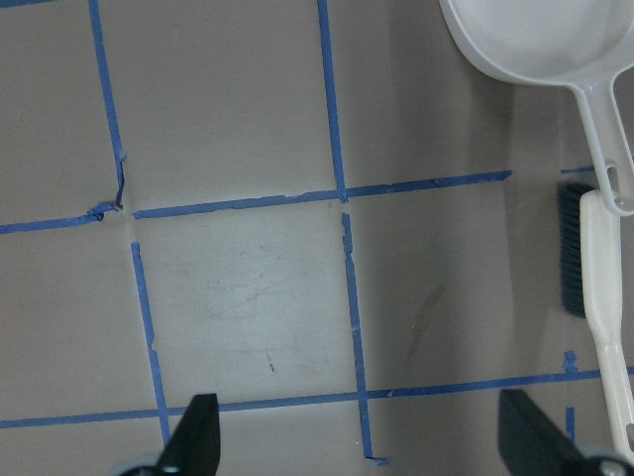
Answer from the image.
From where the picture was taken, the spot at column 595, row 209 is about 44.7 cm away.
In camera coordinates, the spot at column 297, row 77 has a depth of 48.7 cm.
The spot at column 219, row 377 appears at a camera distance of 54.3 cm.
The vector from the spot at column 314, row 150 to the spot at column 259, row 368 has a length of 26.0 cm.
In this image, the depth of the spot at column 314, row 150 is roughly 49.9 cm.
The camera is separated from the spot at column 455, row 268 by 51.6 cm.
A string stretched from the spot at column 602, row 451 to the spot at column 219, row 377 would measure 45.8 cm.
